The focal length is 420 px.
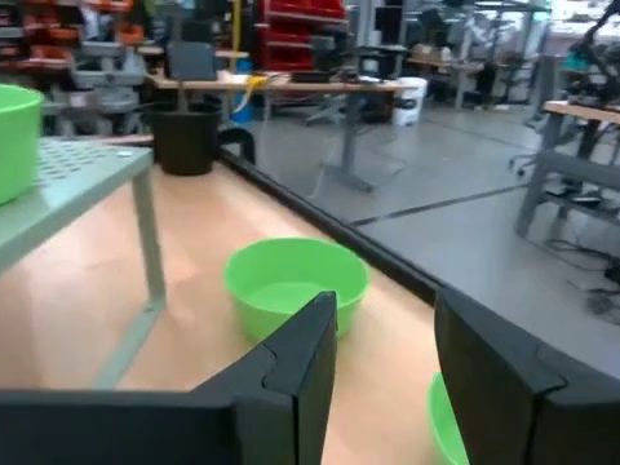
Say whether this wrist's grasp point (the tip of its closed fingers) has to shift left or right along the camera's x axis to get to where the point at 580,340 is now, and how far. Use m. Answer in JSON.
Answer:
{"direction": "right", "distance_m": 1.102}

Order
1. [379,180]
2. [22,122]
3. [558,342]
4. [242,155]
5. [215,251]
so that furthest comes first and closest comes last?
[379,180]
[558,342]
[242,155]
[215,251]
[22,122]

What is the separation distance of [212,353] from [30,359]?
0.120m

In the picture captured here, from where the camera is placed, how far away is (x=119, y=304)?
35.8cm

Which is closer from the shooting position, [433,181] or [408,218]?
[408,218]

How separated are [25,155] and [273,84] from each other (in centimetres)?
235.5

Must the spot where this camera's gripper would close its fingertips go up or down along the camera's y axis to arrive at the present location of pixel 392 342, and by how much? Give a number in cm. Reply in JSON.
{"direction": "down", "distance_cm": 7.2}

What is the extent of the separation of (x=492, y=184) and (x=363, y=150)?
1.258 m

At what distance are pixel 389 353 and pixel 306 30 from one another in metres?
4.711

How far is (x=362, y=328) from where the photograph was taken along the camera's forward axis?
13.95 inches

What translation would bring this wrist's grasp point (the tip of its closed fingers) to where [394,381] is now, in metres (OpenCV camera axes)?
(0.044, 0.091, 0.193)

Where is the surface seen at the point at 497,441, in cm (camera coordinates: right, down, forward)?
(3.2, 3.6, 6.9)

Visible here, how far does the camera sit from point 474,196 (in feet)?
10.154

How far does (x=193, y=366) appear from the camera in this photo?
290mm

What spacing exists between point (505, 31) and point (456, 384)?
249.80 inches

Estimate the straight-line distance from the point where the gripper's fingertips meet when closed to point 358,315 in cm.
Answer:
26.8

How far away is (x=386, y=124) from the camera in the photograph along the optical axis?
16.464ft

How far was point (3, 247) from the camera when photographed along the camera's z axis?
0.181m

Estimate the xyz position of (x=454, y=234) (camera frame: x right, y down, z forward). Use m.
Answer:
(0.890, 0.011, 2.488)

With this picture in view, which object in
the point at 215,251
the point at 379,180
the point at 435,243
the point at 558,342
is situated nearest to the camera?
the point at 215,251

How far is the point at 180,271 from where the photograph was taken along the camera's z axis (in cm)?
42.5

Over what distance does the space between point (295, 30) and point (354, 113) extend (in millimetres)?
1882

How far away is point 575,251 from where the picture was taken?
2349 mm

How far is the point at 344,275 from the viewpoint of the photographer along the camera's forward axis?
0.379 metres

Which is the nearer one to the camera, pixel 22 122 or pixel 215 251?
pixel 22 122

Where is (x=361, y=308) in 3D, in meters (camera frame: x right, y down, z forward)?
(0.048, 0.070, 0.381)

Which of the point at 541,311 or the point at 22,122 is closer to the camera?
the point at 22,122
